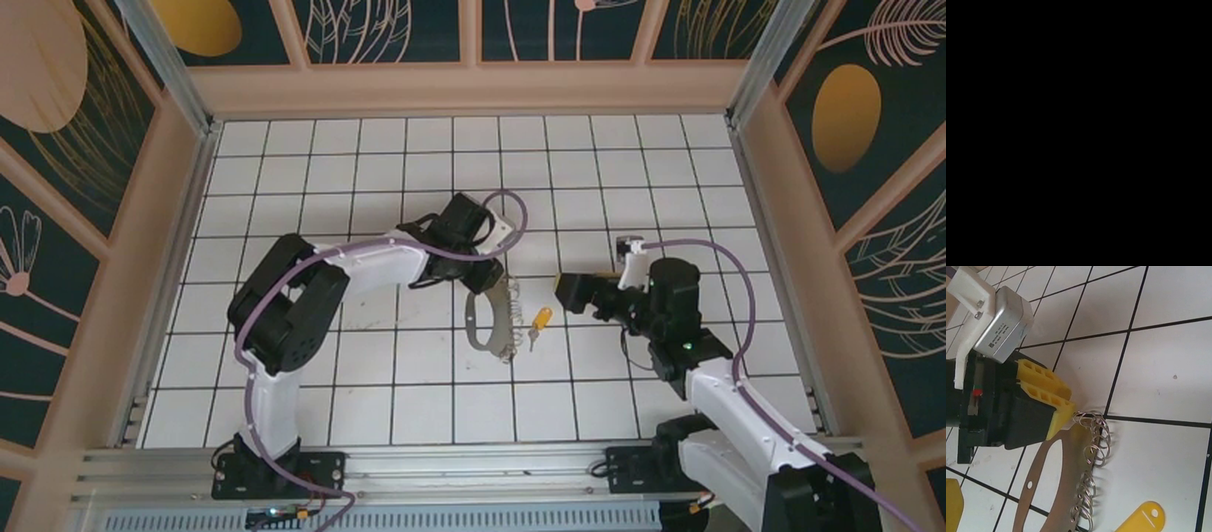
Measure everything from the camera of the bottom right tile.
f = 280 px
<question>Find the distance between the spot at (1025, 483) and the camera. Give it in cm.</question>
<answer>around 29.5 centimetres</answer>
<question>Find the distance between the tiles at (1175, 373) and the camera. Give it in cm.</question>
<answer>around 23.7 centimetres</answer>
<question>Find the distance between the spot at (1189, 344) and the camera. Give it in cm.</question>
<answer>around 24.1 centimetres</answer>
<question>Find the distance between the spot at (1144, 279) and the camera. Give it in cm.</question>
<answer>around 31.5 centimetres</answer>
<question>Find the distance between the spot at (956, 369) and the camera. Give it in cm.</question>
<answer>around 19.6 centimetres</answer>
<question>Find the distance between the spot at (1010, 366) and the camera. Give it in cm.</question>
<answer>around 23.8 centimetres</answer>
